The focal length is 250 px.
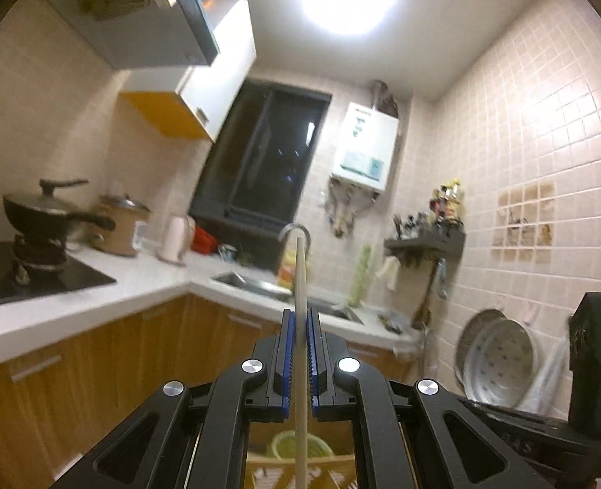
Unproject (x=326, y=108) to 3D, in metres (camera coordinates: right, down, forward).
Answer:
(0.187, -0.983, 1.637)

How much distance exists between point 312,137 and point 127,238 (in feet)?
4.30

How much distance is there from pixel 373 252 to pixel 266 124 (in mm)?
1154

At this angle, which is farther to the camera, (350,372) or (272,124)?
(272,124)

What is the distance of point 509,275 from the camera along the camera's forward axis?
0.59m

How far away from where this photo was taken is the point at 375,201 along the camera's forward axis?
61.78 inches

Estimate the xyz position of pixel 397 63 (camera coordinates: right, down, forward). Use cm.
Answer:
(63.0, -119.4, 126.0)

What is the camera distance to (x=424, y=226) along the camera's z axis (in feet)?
3.27

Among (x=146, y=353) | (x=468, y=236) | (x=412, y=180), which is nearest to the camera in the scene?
(x=146, y=353)

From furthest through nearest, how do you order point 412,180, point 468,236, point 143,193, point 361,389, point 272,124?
point 272,124 > point 412,180 > point 143,193 > point 468,236 > point 361,389

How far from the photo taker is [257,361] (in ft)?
0.26

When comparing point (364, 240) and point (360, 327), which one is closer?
point (360, 327)

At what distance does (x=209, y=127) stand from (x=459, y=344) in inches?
59.44

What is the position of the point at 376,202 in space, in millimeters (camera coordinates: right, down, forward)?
(490, -273, 1580)

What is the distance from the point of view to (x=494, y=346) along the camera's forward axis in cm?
55.1

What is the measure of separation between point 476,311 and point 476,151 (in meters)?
0.72

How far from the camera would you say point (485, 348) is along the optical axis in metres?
0.57

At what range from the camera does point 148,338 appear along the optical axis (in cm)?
70.5

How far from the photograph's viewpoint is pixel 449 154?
3.841 feet

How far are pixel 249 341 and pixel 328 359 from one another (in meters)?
0.98

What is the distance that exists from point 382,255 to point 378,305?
0.32 meters

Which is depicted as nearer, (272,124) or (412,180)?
(412,180)

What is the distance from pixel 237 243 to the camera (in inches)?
64.36
